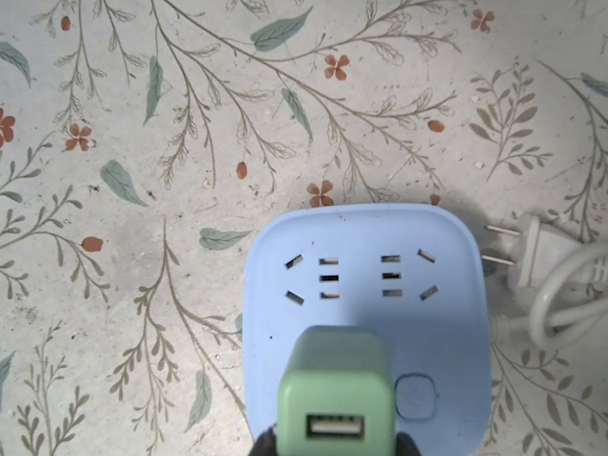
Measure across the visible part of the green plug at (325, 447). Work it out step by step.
Real span: about 2.5 cm
Endpoints: (276, 446), (395, 449)
Span in the image = sqrt((395 - 276)^2 + (449 - 446)^2) = 119 px
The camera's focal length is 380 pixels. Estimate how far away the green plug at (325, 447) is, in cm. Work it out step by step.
Distance = focal length * real span / span in the image = 380 * 2.5 / 119 = 8.0 cm
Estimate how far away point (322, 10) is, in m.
0.20
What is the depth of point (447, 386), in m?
0.15
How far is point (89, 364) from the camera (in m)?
0.19
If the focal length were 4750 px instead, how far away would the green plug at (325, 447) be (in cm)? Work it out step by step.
Distance = focal length * real span / span in the image = 4750 * 2.5 / 119 = 99.8 cm
